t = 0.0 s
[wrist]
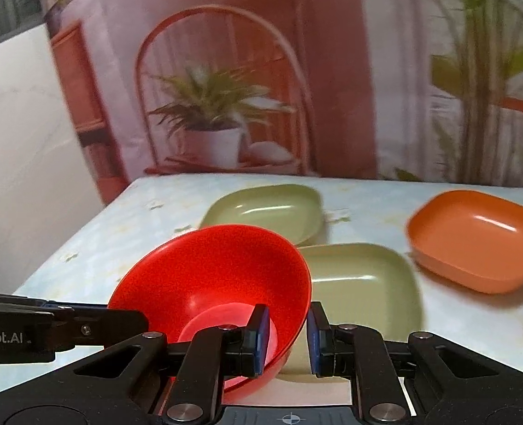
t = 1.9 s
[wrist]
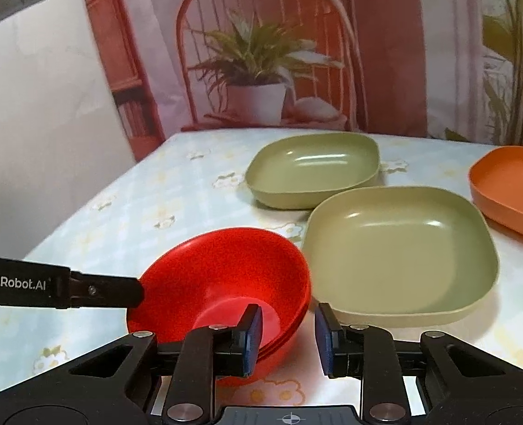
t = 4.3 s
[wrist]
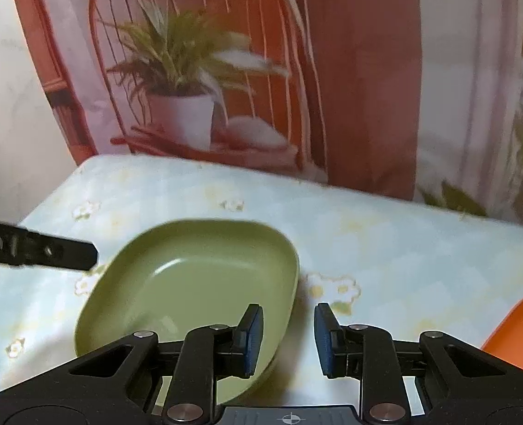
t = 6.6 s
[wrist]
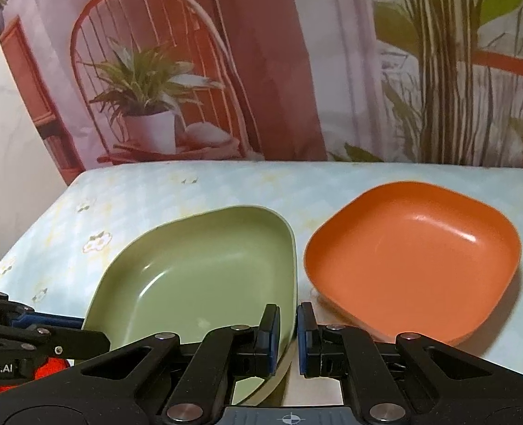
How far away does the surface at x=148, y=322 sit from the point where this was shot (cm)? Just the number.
19.3
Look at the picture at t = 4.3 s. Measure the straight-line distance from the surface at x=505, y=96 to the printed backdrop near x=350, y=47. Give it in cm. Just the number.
15.0
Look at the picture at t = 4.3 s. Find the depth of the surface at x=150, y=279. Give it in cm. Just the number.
25.7
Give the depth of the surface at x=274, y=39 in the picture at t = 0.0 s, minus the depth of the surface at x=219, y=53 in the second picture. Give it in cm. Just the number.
-11.9
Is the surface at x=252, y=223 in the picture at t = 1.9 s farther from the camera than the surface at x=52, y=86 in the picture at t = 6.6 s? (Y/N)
N.
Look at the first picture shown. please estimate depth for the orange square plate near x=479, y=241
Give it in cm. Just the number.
31.1
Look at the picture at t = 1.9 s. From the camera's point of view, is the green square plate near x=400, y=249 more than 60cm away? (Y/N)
N.
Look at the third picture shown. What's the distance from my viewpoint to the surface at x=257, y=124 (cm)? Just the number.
41.4
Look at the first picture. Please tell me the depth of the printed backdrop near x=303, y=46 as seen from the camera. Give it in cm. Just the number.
50.1
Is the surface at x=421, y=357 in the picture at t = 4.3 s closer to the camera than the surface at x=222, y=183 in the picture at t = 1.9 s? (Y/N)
Y.
